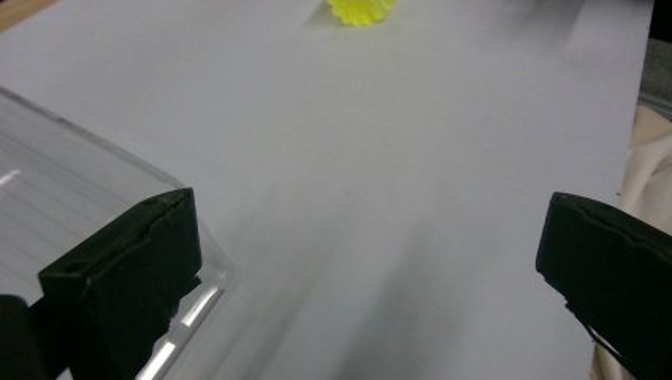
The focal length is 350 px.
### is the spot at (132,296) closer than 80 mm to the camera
yep

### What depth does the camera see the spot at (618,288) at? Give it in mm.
68 mm

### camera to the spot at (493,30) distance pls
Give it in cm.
30.2 cm

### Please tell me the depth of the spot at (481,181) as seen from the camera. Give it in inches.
8.7 in

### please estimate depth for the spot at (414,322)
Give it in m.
0.176 m

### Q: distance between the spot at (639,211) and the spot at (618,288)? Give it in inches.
9.5 in

